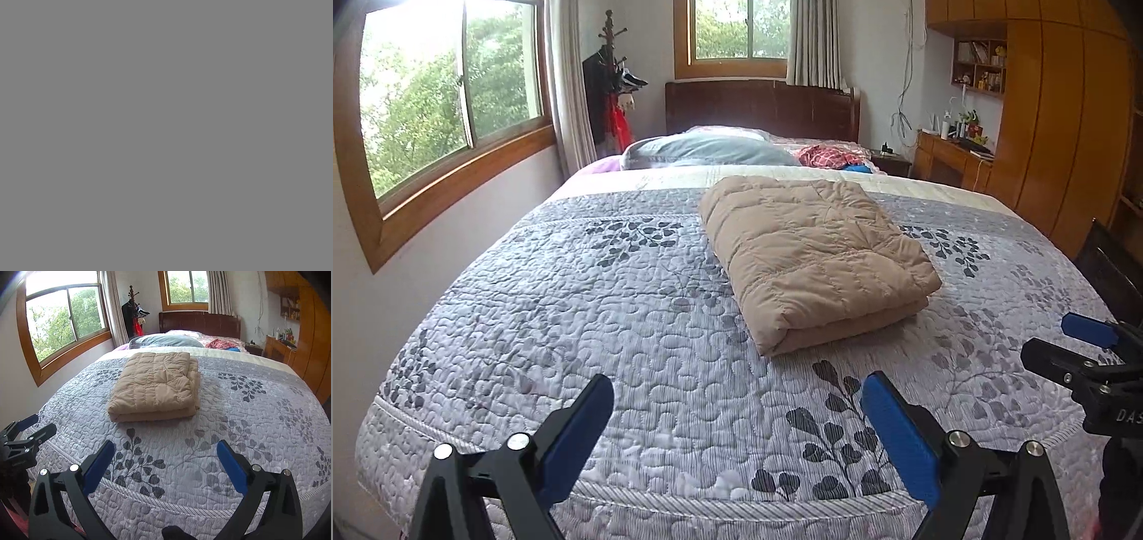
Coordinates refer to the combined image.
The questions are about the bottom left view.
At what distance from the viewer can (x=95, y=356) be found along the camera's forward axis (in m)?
1.550

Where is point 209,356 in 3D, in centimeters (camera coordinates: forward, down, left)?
(62.3, -27.7, -24.1)

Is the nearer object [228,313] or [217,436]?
[217,436]

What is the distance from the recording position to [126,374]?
1.157ft

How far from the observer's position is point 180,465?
23.5 cm

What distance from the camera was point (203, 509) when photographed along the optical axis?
163 mm

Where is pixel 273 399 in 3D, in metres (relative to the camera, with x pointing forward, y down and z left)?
(0.332, -0.026, -0.385)

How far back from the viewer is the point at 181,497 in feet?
0.610

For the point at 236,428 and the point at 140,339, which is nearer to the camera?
the point at 236,428

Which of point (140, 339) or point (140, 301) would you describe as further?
point (140, 301)

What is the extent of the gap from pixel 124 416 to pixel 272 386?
1.839 ft

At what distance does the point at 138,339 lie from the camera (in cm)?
112.6

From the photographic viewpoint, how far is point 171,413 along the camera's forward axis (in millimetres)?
299

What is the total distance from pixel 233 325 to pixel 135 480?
288.2 centimetres

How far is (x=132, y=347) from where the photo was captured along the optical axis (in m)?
1.131

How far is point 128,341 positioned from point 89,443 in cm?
219.6

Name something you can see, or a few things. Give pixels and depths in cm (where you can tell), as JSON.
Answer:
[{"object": "garment", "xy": [157, 387], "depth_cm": 30.0}, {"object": "coat stand", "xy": [131, 294]}, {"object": "grey leaf-patterned quilt", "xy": [237, 420], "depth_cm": 29.5}]

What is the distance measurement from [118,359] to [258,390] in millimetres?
770
